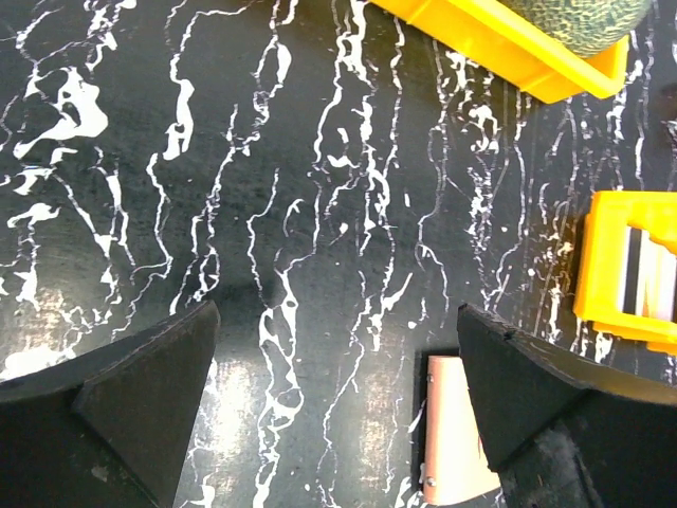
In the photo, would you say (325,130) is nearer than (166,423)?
No

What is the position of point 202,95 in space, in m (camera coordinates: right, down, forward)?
(-0.087, -0.103, 0.260)

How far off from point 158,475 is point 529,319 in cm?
33.9

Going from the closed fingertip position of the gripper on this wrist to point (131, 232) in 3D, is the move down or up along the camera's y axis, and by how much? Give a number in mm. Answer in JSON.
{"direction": "up", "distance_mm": 34}

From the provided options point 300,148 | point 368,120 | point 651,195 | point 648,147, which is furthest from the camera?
point 648,147

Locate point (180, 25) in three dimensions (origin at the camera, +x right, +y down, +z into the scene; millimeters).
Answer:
(-101, -147, 258)

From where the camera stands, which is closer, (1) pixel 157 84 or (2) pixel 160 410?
(2) pixel 160 410

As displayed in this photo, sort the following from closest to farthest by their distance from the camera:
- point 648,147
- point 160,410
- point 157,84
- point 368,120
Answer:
point 160,410 → point 157,84 → point 368,120 → point 648,147

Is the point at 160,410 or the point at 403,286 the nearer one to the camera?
the point at 160,410

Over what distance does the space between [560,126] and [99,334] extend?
1.400 ft

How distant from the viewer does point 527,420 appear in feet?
0.306

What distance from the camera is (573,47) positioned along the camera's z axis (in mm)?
319

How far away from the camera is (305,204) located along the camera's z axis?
28.3 cm

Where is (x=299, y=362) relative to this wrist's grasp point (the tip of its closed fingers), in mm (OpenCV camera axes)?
(-25, 50, 125)

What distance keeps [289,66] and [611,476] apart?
0.949 ft

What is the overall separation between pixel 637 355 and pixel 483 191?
0.257 m

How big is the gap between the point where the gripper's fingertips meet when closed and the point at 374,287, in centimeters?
15.5

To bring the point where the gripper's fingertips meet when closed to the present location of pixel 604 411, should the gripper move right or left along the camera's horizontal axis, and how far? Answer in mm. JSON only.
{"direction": "right", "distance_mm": 45}

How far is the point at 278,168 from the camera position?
27.8 cm

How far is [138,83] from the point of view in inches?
9.63

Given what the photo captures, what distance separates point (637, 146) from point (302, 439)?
0.470 metres

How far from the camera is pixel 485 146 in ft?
1.173

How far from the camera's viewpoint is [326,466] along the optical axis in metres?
0.277

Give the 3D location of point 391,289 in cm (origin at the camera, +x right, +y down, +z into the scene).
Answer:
(3.9, 2.3, 30.8)

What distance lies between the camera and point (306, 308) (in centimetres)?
27.8

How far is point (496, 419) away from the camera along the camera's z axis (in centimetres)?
11.1

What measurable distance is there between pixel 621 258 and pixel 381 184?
0.752ft
